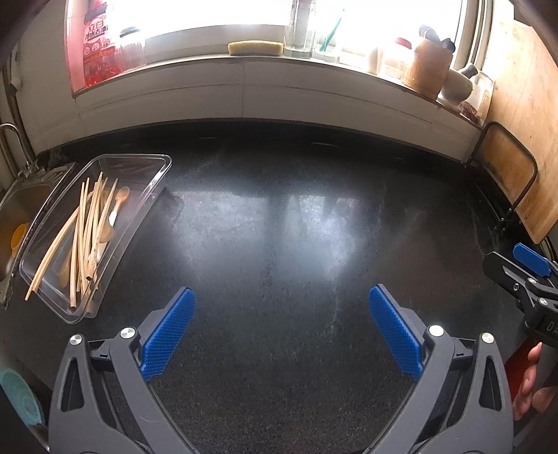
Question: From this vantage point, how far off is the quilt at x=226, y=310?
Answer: I can't spot any quilt.

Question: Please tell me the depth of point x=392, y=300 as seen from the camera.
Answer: It's roughly 3.5 inches from the lens.

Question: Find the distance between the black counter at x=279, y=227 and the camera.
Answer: It's roughly 10.9 inches from the lens.

